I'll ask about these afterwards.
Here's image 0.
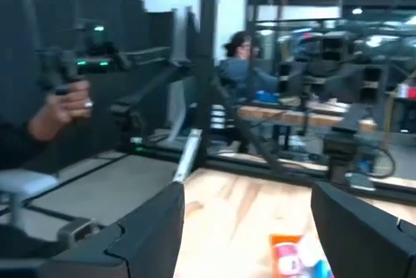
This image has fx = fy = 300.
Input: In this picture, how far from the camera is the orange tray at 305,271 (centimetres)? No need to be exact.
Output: 38 centimeters
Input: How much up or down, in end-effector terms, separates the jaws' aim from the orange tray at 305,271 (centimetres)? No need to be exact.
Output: 22 centimeters down
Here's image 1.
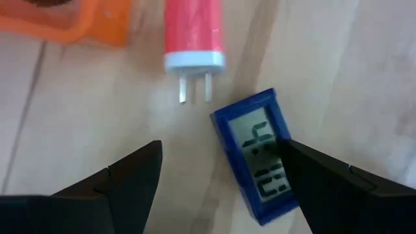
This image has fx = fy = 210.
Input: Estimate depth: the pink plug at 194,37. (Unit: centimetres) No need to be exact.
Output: 10 centimeters
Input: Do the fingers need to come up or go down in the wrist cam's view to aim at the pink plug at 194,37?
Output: Up
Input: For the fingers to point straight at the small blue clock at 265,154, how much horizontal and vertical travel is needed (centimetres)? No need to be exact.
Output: 2 centimeters to the right, then 0 centimeters down
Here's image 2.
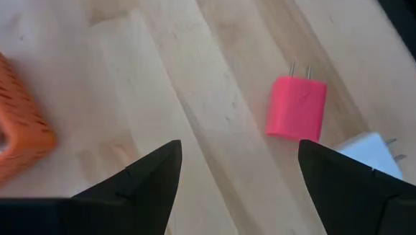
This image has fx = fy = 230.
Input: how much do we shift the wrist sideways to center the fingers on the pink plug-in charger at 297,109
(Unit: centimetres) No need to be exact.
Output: 4 centimeters to the right
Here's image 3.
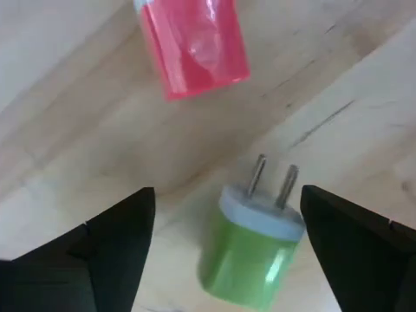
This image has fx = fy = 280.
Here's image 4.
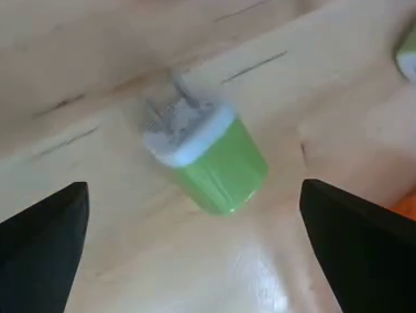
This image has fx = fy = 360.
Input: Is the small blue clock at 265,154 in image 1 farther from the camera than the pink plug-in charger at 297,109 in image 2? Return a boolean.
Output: False
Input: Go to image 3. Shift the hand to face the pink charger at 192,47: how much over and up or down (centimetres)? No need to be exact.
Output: 2 centimeters to the left, then 6 centimeters up
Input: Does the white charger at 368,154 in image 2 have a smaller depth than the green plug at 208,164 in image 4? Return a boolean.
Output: False
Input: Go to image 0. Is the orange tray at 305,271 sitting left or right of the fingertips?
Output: Right
